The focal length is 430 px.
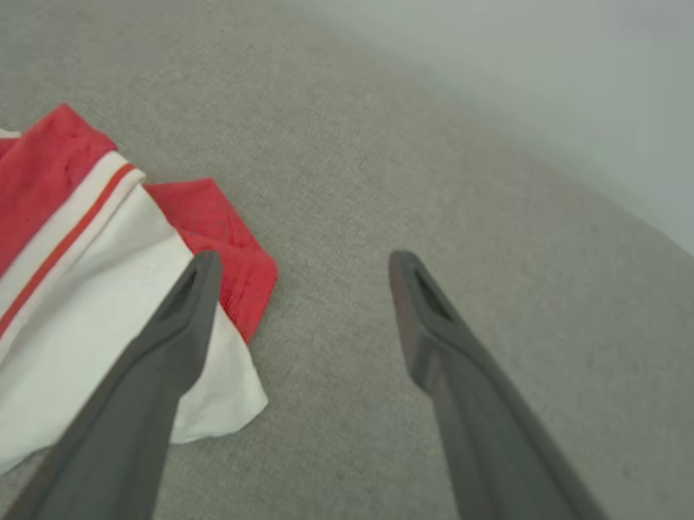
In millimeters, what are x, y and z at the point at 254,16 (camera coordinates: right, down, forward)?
(-71, -188, 312)

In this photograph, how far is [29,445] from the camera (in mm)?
154

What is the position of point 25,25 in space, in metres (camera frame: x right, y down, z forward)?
(-0.205, -0.150, 0.240)

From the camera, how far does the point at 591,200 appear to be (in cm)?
36.1

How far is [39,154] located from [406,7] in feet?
1.35

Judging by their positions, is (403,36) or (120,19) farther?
(403,36)

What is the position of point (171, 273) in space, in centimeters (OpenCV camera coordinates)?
(-7.4, 0.6, 17.2)

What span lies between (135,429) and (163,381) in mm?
11

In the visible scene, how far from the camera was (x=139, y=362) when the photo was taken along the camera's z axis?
75 mm

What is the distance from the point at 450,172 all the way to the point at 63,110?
0.24 meters

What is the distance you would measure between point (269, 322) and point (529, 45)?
1.262ft

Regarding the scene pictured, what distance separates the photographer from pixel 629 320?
31.1cm

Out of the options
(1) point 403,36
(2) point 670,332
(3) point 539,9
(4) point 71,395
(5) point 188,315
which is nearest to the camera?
(5) point 188,315

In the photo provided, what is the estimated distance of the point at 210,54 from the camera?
278 mm

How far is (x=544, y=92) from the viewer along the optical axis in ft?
1.49

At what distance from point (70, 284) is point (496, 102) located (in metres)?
0.47

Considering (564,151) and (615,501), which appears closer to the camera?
(615,501)

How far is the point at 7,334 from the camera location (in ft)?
0.48

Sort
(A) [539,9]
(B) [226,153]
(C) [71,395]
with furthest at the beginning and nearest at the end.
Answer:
(A) [539,9] > (B) [226,153] > (C) [71,395]

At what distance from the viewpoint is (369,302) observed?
245 millimetres

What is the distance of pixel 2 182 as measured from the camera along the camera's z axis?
0.448 feet

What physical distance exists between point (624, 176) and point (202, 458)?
0.51m

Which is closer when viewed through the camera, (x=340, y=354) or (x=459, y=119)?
(x=340, y=354)
